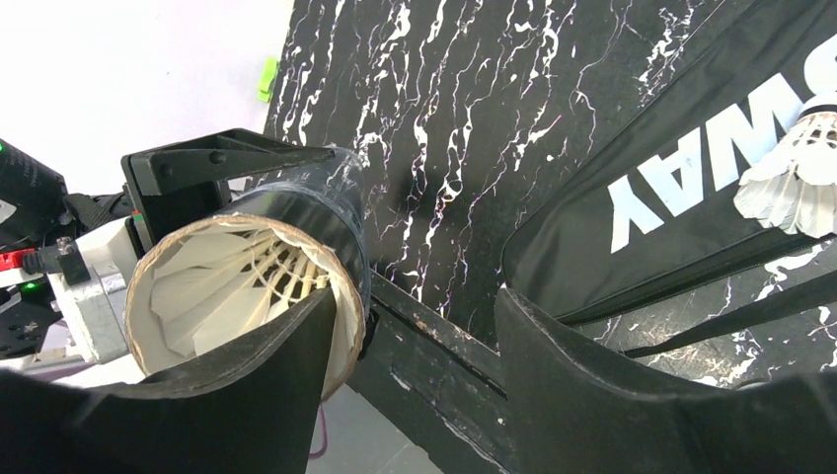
Say someone nudges the black bag at <641, 232> straight away from the middle of the picture. Would it slide right or left?
A: right
B: left
A
Would the black bag at <641, 232> have to move leftward in the picture to reach its centre?
A: no
B: yes
B
